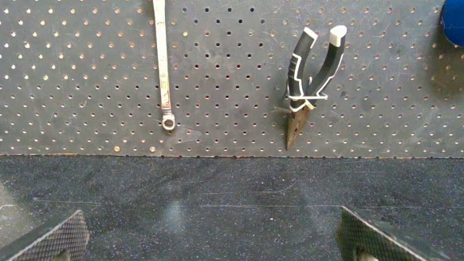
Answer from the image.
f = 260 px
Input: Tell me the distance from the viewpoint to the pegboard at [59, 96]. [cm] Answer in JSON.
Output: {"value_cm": 34.5}
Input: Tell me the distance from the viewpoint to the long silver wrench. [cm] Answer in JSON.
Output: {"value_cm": 29.2}
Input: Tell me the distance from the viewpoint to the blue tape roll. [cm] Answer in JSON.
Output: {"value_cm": 28.8}
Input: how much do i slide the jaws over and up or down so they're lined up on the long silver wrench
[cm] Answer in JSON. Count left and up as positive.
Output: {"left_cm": 6.7, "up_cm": 6.0}
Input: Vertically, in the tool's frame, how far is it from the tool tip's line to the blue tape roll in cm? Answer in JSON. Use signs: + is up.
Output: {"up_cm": 4.3}
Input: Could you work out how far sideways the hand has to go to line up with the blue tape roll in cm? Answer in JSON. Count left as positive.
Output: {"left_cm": -26.1}
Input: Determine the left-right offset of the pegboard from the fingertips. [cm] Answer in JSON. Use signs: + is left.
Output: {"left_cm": 21.2}
